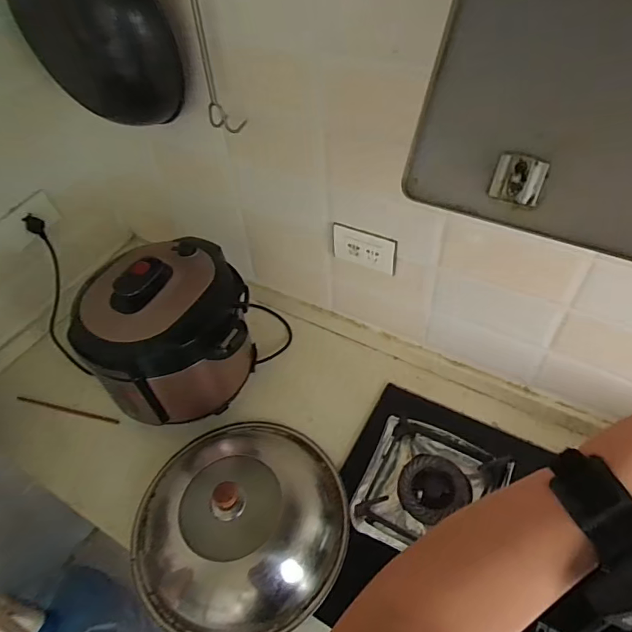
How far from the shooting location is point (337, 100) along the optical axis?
0.706 metres

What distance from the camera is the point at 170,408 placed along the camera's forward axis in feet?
2.712

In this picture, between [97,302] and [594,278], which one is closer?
[594,278]

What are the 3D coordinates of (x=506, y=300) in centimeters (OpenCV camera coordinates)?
(30.7, -2.5, 75.7)

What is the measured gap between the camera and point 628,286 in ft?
2.052

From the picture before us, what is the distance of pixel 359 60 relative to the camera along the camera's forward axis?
0.682 meters

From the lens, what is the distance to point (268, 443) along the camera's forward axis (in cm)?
83.7

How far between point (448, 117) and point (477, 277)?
1.346ft

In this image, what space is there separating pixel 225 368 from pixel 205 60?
0.512 meters

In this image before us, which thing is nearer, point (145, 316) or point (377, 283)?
point (145, 316)

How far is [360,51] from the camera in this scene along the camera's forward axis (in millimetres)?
674

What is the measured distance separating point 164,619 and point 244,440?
0.284 m

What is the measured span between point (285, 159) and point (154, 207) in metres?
0.555

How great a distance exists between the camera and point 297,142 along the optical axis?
2.465 feet

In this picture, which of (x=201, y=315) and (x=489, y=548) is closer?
(x=489, y=548)

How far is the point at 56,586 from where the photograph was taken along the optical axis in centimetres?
106.8

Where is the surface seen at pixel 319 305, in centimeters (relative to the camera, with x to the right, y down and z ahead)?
(0.7, -2.3, 102.7)

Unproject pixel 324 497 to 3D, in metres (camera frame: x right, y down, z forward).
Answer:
(0.014, 0.301, 0.777)

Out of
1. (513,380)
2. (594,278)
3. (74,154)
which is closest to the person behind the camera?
(594,278)

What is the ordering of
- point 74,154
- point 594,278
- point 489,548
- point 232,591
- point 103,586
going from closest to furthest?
point 489,548 < point 594,278 < point 232,591 < point 74,154 < point 103,586

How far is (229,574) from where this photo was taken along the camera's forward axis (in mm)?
717

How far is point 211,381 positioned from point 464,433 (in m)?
0.470

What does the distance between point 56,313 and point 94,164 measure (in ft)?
1.163
